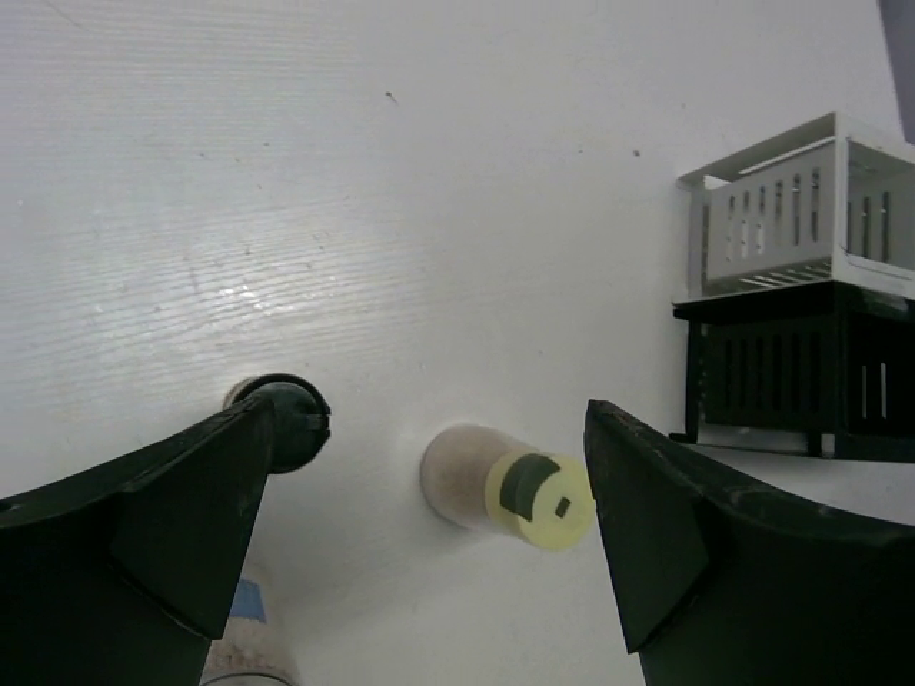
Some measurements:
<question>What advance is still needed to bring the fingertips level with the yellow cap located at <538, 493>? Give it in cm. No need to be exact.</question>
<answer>4</answer>
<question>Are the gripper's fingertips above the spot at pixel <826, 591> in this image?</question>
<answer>yes</answer>
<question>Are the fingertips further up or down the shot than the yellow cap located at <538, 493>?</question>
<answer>up</answer>
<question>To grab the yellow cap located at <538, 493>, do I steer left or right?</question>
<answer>right</answer>
